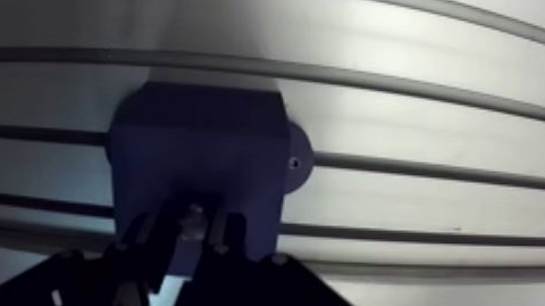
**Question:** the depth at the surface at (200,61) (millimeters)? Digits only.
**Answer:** 233

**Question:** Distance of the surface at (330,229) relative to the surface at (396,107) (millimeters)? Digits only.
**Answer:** 91

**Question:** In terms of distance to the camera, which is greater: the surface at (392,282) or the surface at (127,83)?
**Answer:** surface at (392,282)

